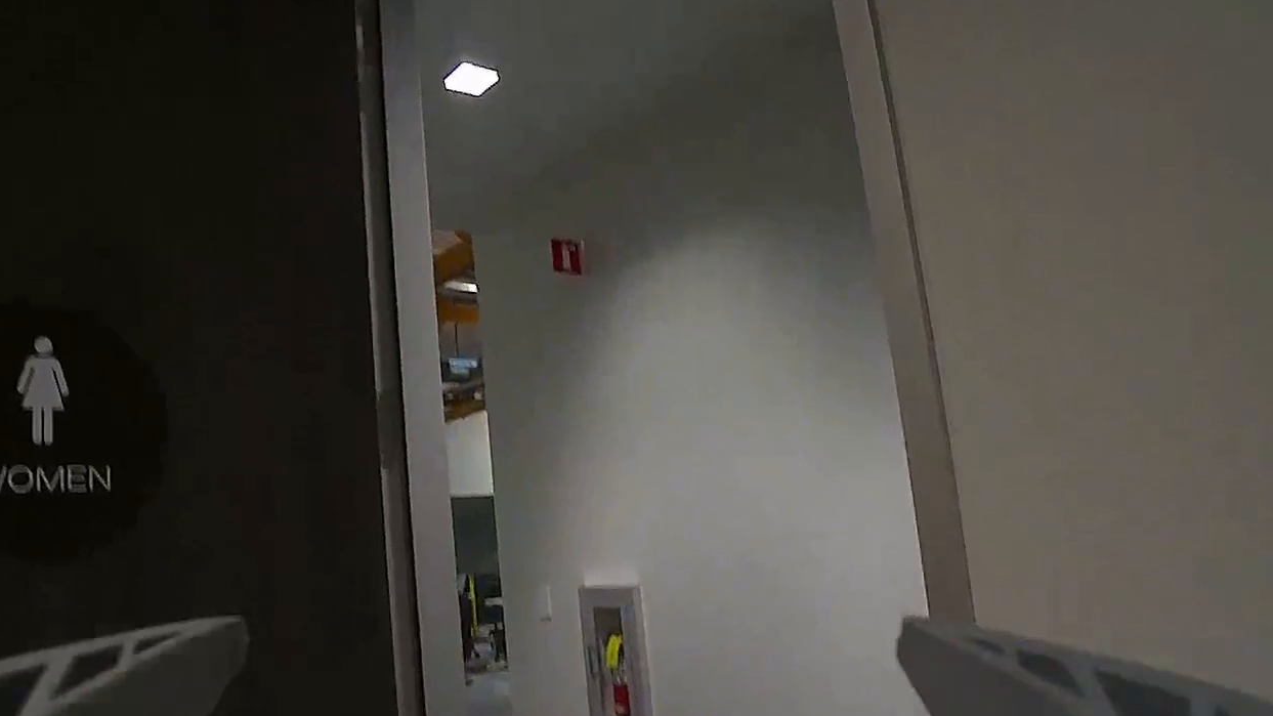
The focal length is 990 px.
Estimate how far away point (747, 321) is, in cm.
298.4
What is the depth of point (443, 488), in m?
1.538
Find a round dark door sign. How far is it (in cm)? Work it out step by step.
Location: (37, 419)
Endpoints: (16, 555), (47, 308)
Apparent size = sqrt((47 - 16)^2 + (555 - 308)^2) = 249 px
True size: about 29.6 cm
Depth = focal length * true size / apparent size = 990 * 29.6 / 249 = 117.7 cm
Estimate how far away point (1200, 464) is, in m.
0.572
